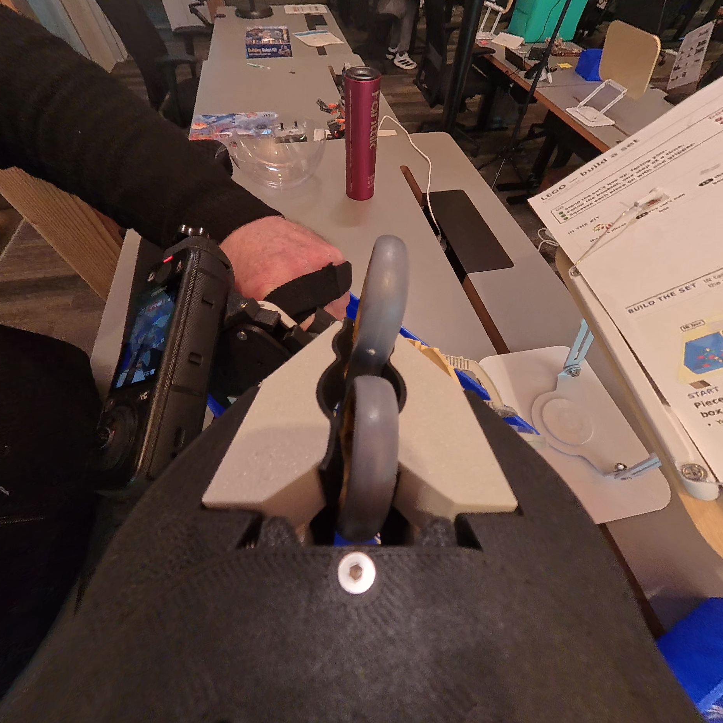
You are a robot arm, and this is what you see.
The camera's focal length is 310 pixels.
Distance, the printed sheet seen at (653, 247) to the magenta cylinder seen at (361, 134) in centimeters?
49.3 centimetres
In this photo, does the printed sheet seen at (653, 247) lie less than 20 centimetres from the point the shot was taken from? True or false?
false
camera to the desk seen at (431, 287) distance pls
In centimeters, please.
53.4 centimetres
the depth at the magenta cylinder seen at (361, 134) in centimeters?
55.7 centimetres
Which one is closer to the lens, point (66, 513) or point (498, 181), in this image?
point (66, 513)
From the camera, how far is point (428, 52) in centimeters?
237.4 centimetres
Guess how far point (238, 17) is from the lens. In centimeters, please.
198.0 centimetres
